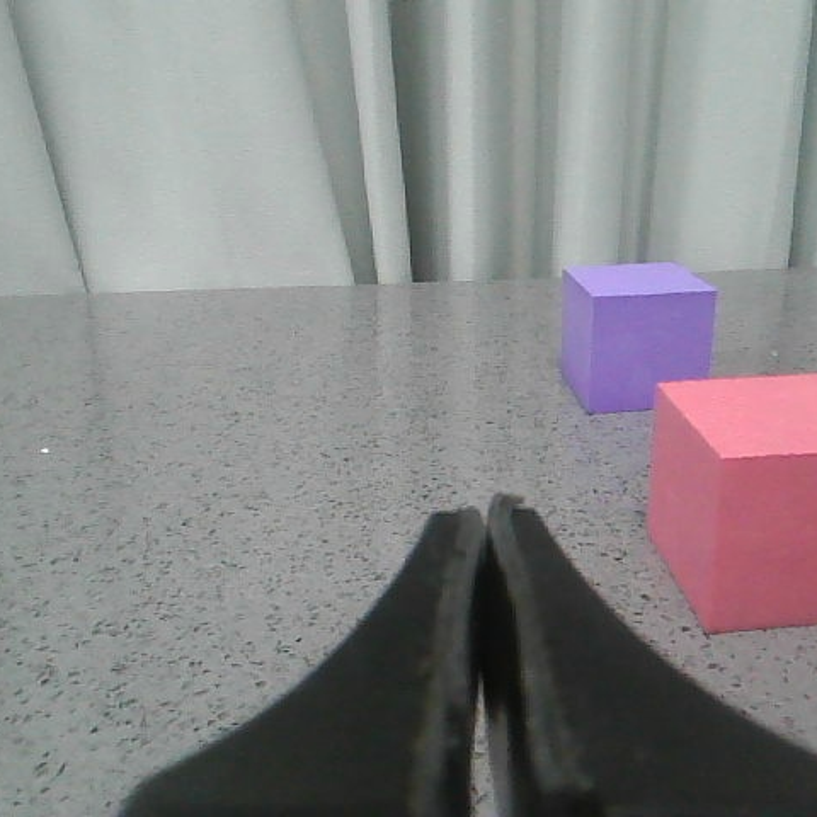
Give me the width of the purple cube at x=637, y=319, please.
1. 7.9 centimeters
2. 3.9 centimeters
1. 7.9 centimeters
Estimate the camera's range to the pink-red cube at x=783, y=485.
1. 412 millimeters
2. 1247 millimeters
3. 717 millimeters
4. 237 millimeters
4. 237 millimeters
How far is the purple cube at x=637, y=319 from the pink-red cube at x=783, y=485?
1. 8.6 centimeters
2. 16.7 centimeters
2. 16.7 centimeters
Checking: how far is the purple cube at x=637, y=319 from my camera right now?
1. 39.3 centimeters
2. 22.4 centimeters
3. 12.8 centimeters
1. 39.3 centimeters
